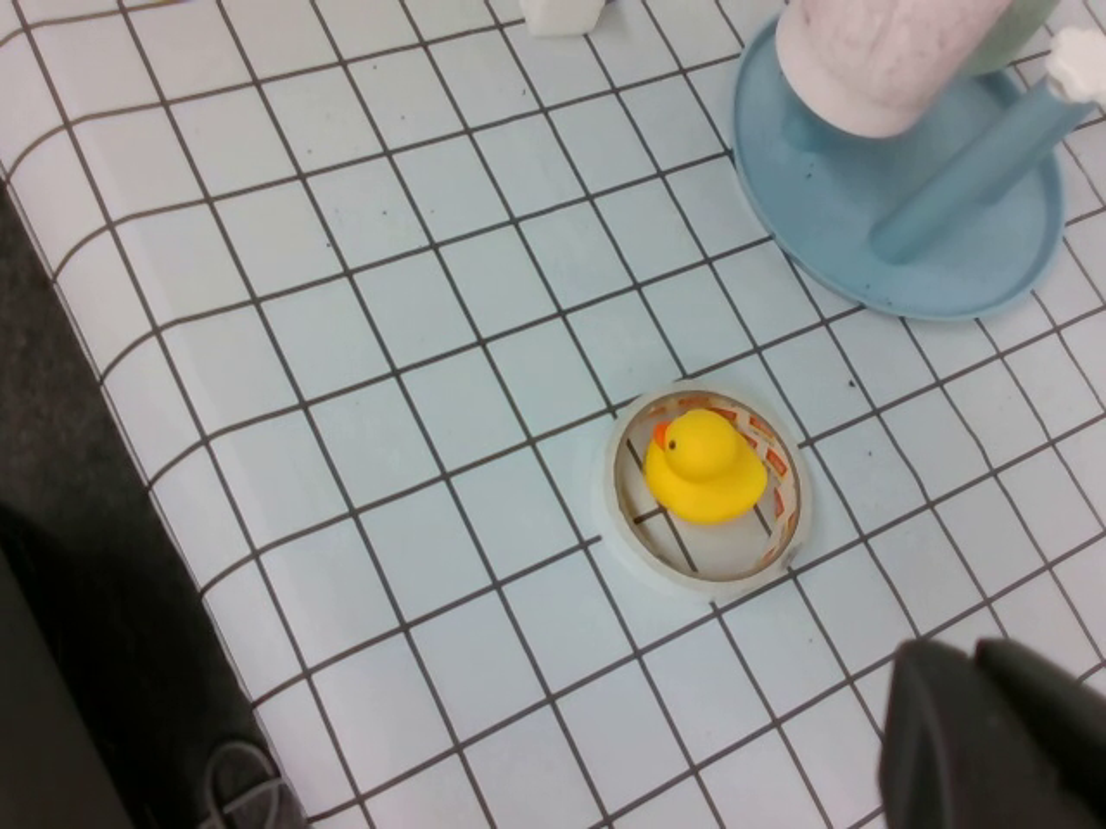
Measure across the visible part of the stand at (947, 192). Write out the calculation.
Physical size ~ 17.8 cm
Edge pixels: (735, 147), (1063, 218)
Apparent size = sqrt((1063 - 735)**2 + (218 - 147)**2) = 336 px
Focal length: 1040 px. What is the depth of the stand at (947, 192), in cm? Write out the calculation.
Depth = focal length * physical size / apparent size = 1040 * 17.8 / 336 = 55.1 cm
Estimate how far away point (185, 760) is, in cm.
105.2
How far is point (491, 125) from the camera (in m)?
0.48
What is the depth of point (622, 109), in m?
0.50
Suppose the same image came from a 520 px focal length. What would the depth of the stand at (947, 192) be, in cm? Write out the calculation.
Depth = focal length * physical size / apparent size = 520 * 17.8 / 336 = 27.5 cm
